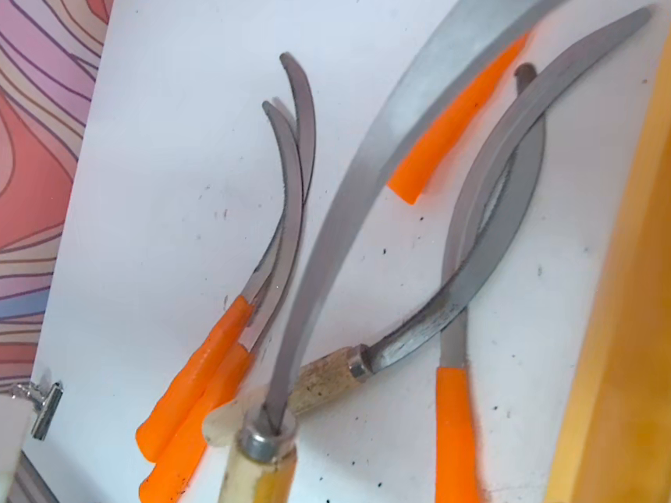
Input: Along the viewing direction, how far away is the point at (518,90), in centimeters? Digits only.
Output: 26.3
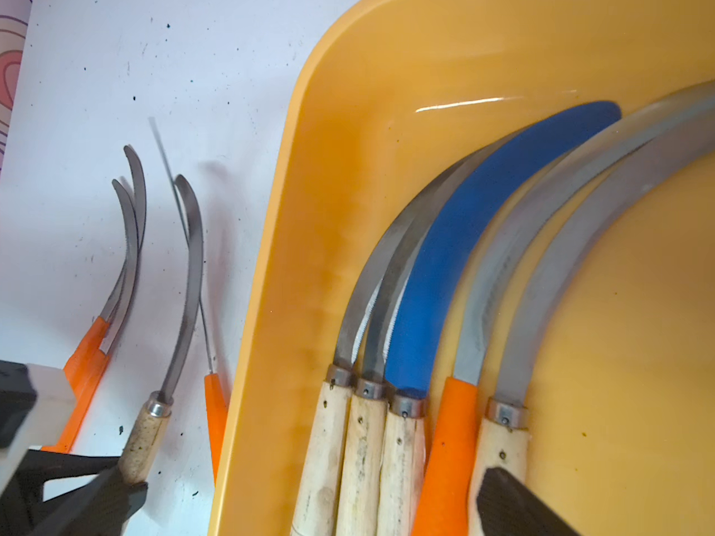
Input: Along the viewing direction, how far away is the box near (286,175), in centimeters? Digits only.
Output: 18.7
